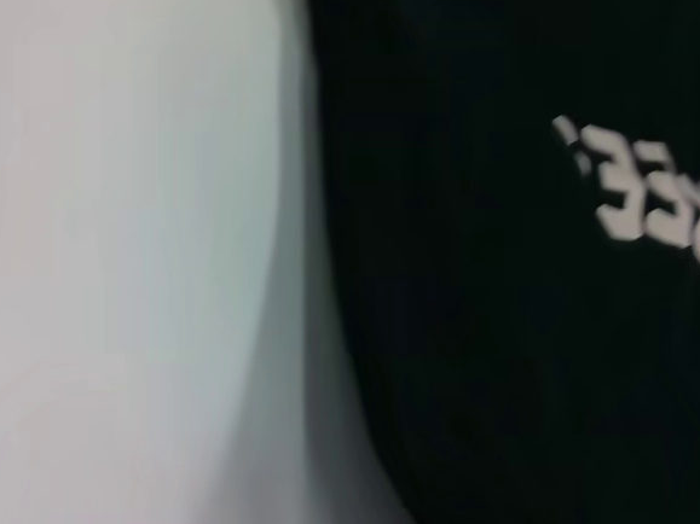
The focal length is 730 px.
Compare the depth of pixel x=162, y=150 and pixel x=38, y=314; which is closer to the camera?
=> pixel x=38, y=314
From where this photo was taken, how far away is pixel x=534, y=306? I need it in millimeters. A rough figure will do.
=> 261 mm
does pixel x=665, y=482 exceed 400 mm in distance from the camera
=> no
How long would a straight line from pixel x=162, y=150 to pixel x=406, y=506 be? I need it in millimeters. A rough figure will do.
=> 119 mm
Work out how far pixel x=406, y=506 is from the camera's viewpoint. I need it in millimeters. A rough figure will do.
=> 209 mm
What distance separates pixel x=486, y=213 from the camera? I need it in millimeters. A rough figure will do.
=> 255 mm
